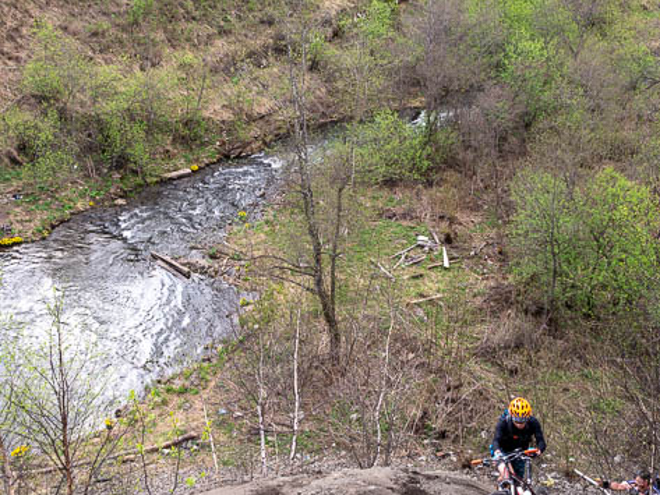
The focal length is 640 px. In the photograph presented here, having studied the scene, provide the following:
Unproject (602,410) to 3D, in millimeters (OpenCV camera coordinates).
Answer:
(6841, 4079, 16336)

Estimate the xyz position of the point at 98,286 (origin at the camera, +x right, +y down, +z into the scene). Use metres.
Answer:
(-8.01, 1.32, 22.16)

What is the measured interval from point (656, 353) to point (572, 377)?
8.62 feet

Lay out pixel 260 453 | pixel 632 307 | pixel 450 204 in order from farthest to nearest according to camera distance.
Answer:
pixel 450 204 → pixel 632 307 → pixel 260 453

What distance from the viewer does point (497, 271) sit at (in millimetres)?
23431

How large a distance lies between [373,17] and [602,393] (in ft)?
87.1

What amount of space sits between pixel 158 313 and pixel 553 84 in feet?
62.6

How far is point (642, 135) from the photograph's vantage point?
24.0 m

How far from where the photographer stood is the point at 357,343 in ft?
60.4

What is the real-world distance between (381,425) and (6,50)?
1049 inches

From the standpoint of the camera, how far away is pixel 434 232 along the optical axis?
1020 inches

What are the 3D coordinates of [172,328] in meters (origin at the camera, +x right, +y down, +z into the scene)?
(-5.06, 2.57, 20.62)

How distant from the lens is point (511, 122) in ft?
91.4

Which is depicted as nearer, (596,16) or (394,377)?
(394,377)

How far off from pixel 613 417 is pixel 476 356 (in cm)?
414

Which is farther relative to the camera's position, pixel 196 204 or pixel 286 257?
pixel 196 204

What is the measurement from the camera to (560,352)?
19.2m

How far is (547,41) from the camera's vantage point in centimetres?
2946

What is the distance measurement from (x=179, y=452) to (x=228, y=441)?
167cm

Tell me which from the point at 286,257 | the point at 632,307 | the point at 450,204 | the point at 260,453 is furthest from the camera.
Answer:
the point at 450,204

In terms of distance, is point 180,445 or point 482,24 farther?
point 482,24

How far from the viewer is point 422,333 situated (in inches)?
772

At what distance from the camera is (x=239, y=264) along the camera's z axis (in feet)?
78.7
